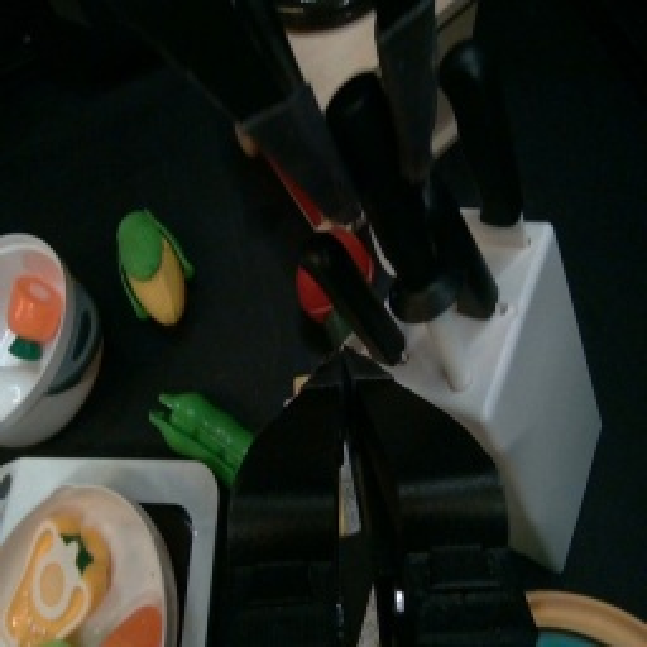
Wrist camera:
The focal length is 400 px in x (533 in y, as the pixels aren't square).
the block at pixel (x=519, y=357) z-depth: 16.1 cm
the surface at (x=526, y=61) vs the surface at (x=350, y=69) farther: the surface at (x=526, y=61)
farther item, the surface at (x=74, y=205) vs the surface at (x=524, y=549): the surface at (x=74, y=205)
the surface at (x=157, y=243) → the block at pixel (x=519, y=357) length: 26.4 cm
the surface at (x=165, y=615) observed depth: 20.3 cm
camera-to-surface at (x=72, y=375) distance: 27.0 cm
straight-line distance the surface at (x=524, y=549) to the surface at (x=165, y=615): 19.8 cm
